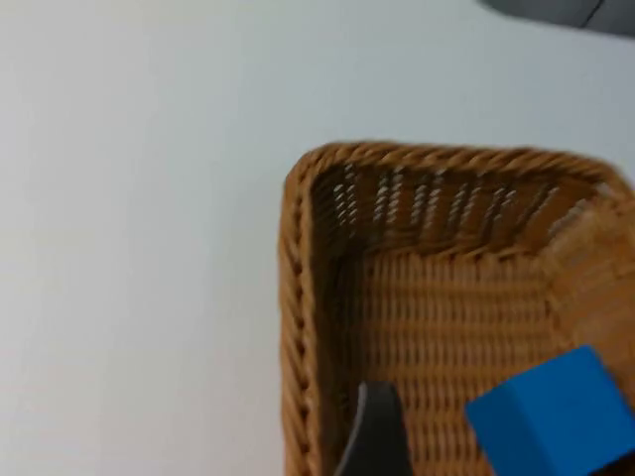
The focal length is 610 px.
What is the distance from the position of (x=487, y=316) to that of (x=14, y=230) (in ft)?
0.886

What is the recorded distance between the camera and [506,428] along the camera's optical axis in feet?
0.958

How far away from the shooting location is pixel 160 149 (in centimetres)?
37.4

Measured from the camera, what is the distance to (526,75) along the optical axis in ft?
1.505

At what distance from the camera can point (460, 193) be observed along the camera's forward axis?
13.50 inches

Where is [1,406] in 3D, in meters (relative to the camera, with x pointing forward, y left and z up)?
(0.296, 0.154, -0.076)

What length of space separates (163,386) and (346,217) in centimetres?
13.3

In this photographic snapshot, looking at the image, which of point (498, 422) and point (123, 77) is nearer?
point (498, 422)

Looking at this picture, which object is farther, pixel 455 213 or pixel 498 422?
pixel 455 213

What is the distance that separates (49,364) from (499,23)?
39.9 centimetres

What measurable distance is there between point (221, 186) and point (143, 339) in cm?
10.4

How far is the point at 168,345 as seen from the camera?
0.323 metres

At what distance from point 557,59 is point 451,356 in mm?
268

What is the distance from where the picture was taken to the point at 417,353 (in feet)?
1.117

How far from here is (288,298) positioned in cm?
28.1

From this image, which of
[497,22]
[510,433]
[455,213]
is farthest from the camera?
[497,22]

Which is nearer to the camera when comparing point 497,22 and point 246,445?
point 246,445

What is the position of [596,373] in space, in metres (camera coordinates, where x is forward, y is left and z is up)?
(0.290, -0.130, -0.059)

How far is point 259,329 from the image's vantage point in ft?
1.102

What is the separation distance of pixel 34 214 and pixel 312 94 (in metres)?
0.190

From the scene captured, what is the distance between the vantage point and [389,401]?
105 millimetres

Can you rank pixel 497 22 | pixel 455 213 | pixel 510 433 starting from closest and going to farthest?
pixel 510 433 → pixel 455 213 → pixel 497 22

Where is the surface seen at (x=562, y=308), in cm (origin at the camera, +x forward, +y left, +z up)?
(36.4, -14.3, -3.6)
